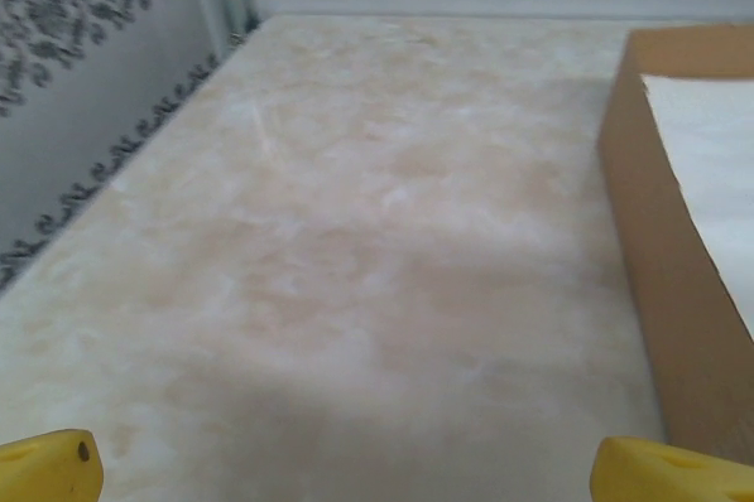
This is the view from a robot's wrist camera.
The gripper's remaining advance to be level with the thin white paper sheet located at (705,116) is 145 millimeters.
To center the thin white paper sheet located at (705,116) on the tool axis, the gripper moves 150 millimeters right and 43 millimeters up.
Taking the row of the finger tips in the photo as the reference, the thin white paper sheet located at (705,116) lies above it.
